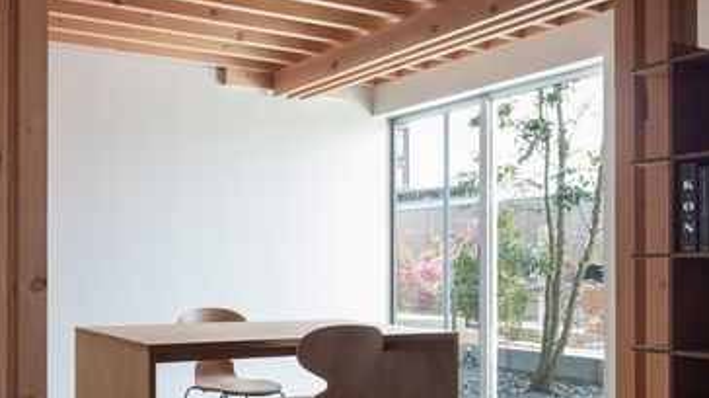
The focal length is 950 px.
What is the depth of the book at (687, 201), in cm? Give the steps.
Edge pixels: (688, 161), (688, 253)
True size ~ 37.0 cm
Size in the image = 253 - 161 = 92 px
Distance from the camera = focal length * true size / size in the image = 950 * 37.0 / 92 = 382.1 cm
